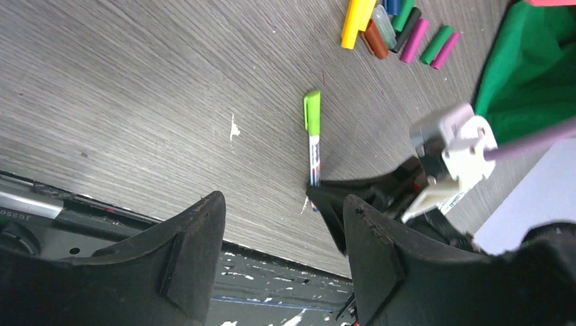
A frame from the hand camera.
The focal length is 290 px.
The range from the camera to the point at column 435, row 186 is 182 mm.
The range from the camera to the point at column 497, row 237 is 757 mm.
The range from the camera to the point at column 134, row 210 is 234 mm.
The range from the camera to the point at column 353, row 109 is 306 mm.
